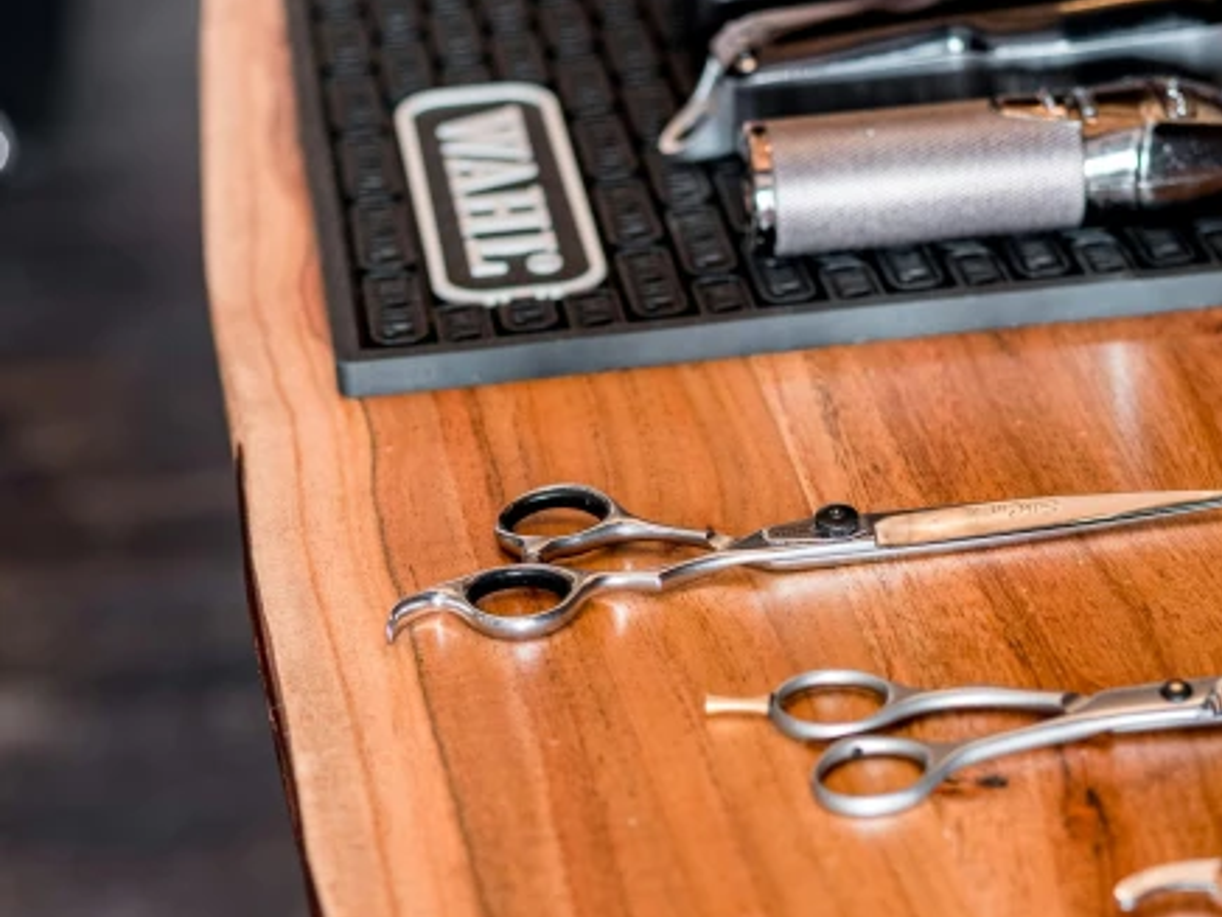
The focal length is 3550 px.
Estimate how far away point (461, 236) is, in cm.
82.1
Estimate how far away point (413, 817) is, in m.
0.68
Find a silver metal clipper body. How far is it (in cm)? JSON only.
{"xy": [1007, 40], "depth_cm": 84.7}
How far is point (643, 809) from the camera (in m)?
0.68
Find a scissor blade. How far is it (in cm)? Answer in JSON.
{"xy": [1038, 517], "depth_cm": 74.0}
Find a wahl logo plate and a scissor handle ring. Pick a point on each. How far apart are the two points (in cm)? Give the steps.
Wahl logo plate: pixel (497, 194), depth ≈ 83.7 cm
Scissor handle ring: pixel (828, 688), depth ≈ 70.3 cm
Difference across the image ≈ 13.9 cm
Depth difference = 83.7 - 70.3 = 13.4 cm
Straight-line distance = √(difference across the image² + depth difference²) = √(13.9² + 13.4²) = 19.3 cm
